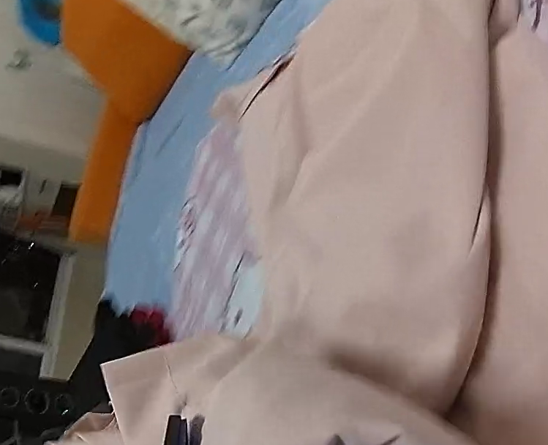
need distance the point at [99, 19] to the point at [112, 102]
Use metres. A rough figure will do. 0.33 metres
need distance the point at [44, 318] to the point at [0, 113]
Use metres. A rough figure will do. 1.83 metres
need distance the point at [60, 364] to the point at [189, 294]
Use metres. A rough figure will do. 2.39 metres
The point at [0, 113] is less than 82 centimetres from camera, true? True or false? false
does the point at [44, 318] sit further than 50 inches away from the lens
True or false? true
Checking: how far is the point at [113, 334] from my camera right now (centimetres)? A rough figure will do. 63 centimetres
